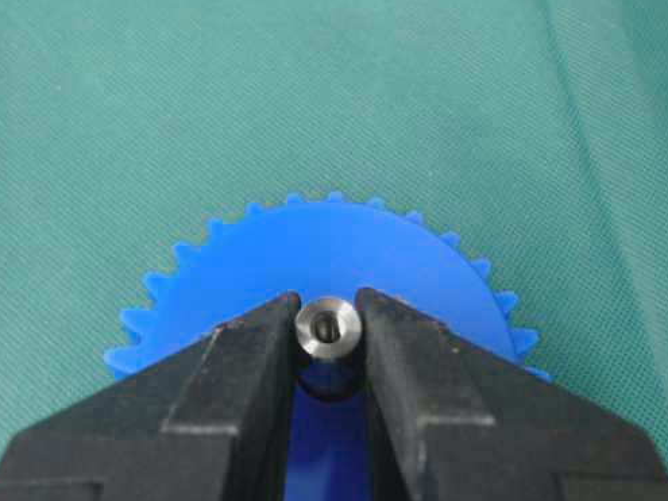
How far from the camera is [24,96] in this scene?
0.227m

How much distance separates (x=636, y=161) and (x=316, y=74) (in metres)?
0.085

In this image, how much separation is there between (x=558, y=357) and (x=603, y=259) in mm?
28

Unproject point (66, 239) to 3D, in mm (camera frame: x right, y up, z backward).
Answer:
(-65, 3, -211)

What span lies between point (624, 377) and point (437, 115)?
0.263 ft

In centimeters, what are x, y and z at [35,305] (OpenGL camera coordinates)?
(-7.0, -1.3, -20.5)

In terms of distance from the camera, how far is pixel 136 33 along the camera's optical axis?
0.777ft

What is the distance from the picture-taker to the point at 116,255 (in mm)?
210

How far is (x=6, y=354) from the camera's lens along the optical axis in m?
0.200

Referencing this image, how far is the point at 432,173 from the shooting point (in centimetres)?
22.1

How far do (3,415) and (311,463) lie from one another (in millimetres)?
76

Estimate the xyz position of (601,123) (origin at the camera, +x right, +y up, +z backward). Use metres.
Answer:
(0.069, 0.033, -0.228)

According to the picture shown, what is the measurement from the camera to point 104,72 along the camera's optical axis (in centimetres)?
23.1

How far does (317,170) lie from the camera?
8.69 inches

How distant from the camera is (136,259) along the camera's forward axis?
0.210 meters

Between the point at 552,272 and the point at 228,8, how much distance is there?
4.40 inches

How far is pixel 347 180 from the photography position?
0.220 metres

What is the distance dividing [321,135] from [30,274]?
3.12 inches
